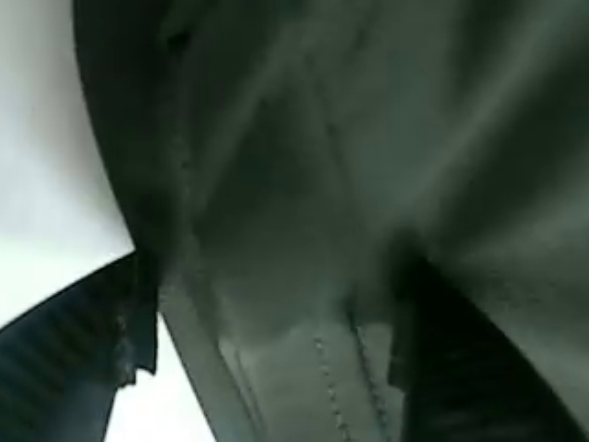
* **camera-to-pixel (197,158) distance (meters):** 0.12
* **the shirt seen at (476,90) distance from viewpoint (meters):** 0.11
* **straight-line distance pixel (432,252) to the shirt seen at (476,90) (meters):** 0.03
* **pixel (432,252) depth estimate (meters):** 0.13
* **farther from lens, pixel (465,299) or pixel (485,387):** pixel (465,299)
* **lens-to-pixel (380,85) distance (meters):** 0.11
* **camera-to-pixel (50,386) distance (meters):** 0.10
